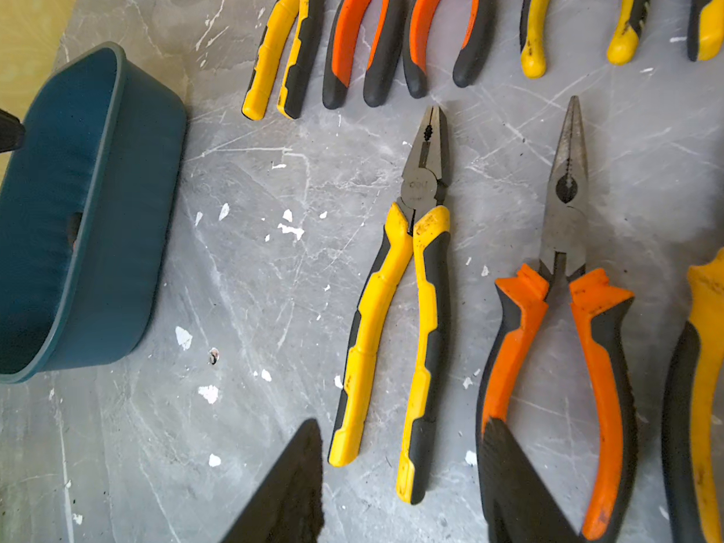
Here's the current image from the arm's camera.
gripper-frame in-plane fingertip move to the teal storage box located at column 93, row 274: 204 millimetres to the left and 62 millimetres down
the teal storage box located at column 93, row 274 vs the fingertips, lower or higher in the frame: higher
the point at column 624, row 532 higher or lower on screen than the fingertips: lower
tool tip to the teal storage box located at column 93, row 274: 264 millimetres
